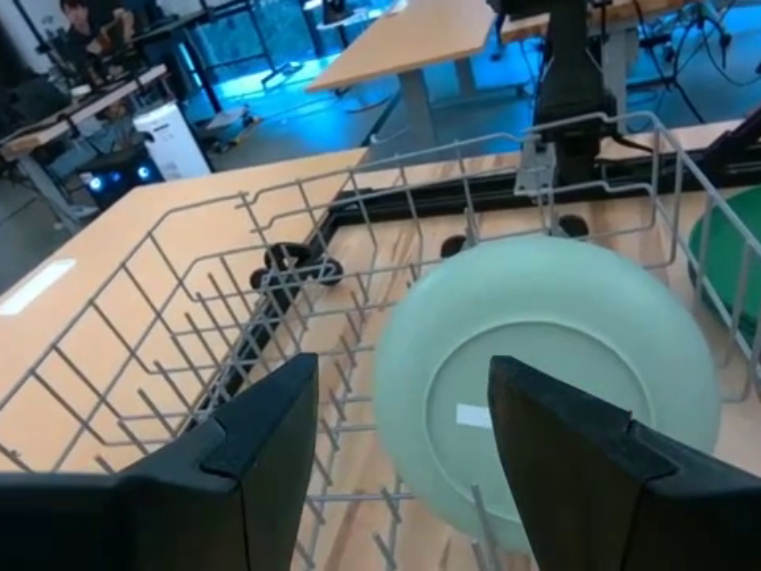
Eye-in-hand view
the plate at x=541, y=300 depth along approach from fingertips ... 6.1 inches.
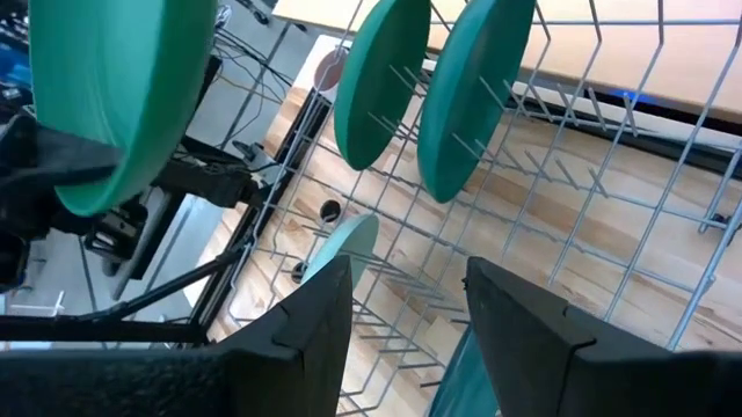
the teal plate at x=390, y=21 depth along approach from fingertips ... 15.1 inches.
